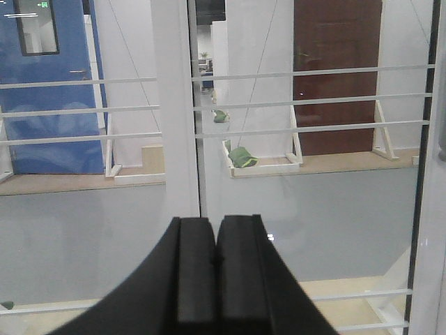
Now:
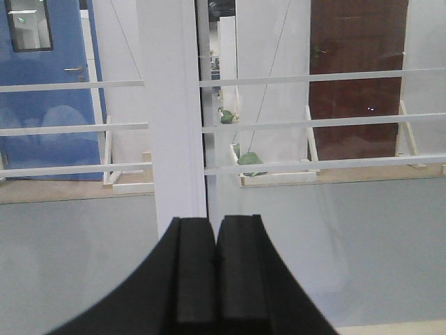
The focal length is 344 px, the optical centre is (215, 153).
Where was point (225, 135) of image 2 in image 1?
[218, 133]
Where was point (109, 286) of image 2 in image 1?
[125, 256]
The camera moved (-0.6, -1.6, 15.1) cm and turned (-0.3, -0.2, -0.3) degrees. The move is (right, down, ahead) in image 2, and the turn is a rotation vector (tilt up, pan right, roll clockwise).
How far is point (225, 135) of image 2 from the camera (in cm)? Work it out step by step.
Match in image 1: (218, 133)
Lens distortion: small
Without the rotation = (218, 133) rotated by (0.3, 0.2, 0.3) degrees = (219, 131)
Parallax in x = 219 - 225 = -6 px, too small to triangulate
Depth ≈ 52.5 cm
